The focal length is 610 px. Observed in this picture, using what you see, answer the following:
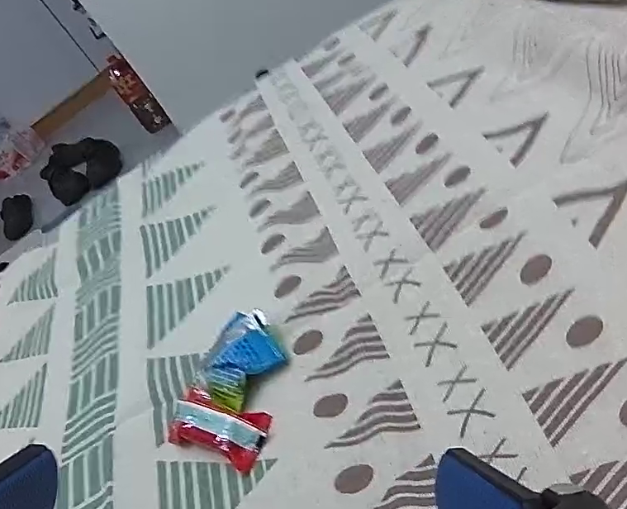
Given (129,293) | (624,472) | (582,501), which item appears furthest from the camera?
(129,293)

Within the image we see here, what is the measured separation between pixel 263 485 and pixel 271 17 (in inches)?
53.84

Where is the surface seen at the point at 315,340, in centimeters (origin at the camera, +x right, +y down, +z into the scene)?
(0.2, 4.5, 32.5)

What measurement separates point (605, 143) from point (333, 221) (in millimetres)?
173

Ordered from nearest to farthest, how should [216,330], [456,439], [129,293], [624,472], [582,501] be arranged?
[582,501]
[624,472]
[456,439]
[216,330]
[129,293]

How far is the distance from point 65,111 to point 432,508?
8.801 ft

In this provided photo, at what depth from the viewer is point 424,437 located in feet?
0.834

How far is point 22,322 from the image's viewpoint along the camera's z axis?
0.528 metres

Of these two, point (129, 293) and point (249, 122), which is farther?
point (249, 122)

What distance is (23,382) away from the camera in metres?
0.456

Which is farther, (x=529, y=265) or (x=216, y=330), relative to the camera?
(x=216, y=330)

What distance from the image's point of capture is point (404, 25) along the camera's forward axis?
510 mm

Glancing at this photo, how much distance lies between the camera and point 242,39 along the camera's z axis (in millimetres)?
1464

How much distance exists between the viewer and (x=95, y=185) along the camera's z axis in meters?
1.820

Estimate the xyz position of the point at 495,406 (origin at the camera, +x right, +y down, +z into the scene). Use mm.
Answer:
(77, 62, 246)

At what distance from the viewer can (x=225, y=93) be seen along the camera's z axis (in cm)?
154.0

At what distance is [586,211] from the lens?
28.7cm

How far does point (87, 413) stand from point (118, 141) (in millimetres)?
1776

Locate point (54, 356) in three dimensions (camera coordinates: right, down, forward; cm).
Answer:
(-20.5, 8.0, 45.7)

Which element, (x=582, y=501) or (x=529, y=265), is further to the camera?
(x=529, y=265)

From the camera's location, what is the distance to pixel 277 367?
326 millimetres

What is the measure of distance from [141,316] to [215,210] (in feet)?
0.339

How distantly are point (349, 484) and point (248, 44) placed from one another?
4.543 feet
